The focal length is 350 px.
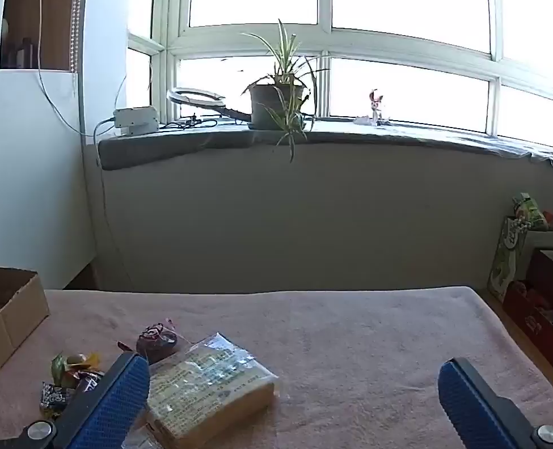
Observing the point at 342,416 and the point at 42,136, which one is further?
the point at 42,136

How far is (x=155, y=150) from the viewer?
815 mm

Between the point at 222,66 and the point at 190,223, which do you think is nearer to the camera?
the point at 190,223

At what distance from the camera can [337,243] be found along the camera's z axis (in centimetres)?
86.7

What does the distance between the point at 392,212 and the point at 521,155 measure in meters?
0.424

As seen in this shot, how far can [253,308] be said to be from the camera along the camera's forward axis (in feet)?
1.433

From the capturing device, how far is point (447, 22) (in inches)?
52.78

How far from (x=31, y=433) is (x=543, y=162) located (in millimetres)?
1127

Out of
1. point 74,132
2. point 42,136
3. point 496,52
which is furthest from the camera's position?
point 496,52

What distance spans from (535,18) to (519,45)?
0.783 feet

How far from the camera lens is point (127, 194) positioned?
837mm

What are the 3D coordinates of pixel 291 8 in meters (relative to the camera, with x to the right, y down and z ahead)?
(0.057, -0.972, 1.354)

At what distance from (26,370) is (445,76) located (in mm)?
1776

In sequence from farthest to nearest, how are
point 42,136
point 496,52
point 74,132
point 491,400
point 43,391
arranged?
point 496,52, point 74,132, point 42,136, point 43,391, point 491,400

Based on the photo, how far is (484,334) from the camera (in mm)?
357

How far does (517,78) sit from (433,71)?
485 millimetres

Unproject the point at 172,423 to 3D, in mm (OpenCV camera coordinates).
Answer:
(-82, 150, 229)

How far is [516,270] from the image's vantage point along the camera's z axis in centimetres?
79.2

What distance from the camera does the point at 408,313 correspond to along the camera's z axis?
412 mm

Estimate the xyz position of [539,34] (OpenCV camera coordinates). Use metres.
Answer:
(1.378, -1.076, 1.277)

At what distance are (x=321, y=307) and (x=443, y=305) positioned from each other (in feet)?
0.550

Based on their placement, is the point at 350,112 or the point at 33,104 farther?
the point at 350,112

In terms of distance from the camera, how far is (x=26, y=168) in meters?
0.591
